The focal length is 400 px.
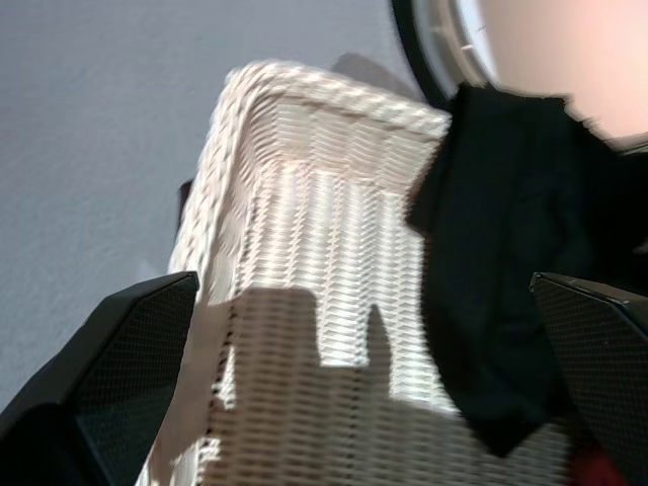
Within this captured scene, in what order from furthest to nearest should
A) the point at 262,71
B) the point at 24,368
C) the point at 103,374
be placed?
1. the point at 24,368
2. the point at 262,71
3. the point at 103,374

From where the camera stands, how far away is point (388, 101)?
0.712 feet

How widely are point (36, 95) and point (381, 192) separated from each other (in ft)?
2.065

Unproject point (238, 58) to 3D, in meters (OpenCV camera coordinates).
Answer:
(-0.143, -0.327, 0.684)

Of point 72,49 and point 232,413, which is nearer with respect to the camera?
point 232,413

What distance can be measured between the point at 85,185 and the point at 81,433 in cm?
61.0

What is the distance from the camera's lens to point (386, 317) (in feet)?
0.819

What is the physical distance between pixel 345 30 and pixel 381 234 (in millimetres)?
609

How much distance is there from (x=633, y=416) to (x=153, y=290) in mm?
100

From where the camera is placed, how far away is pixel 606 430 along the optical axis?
0.265 feet

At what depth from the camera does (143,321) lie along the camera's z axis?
83mm

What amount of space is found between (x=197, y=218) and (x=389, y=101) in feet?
0.394

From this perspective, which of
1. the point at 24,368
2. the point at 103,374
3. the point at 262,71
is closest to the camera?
the point at 103,374

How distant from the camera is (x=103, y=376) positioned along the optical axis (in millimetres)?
69

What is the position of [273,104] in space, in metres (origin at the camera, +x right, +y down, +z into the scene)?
(-0.026, -0.077, 0.214)

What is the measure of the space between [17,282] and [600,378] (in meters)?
0.636

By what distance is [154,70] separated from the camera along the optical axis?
655 millimetres

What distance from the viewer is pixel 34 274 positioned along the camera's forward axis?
52.7cm

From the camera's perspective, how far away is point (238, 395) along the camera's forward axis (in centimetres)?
21.5

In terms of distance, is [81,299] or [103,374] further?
[81,299]

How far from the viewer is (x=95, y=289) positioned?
533 mm

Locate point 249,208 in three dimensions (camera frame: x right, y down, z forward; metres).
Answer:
(-0.042, -0.023, 0.234)
